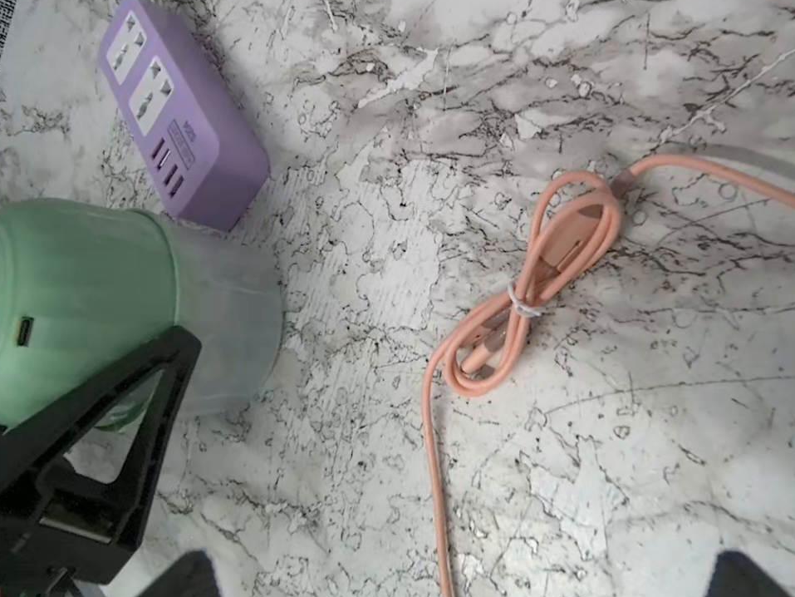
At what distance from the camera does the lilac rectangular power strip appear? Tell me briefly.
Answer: About 29.2 cm from the camera.
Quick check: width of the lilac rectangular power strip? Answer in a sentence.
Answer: That'd be about 6.0 cm.
